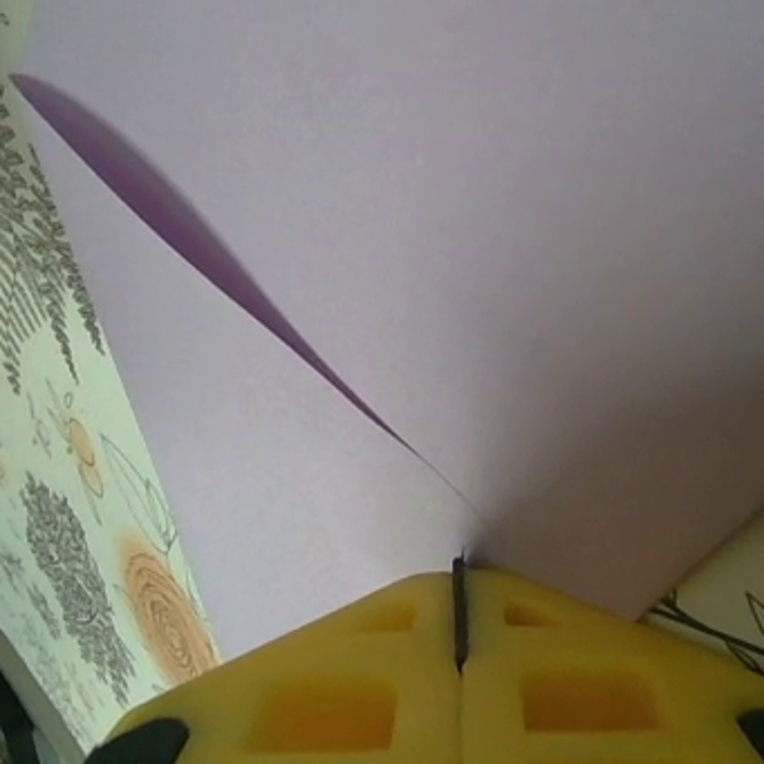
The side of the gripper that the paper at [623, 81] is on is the right.
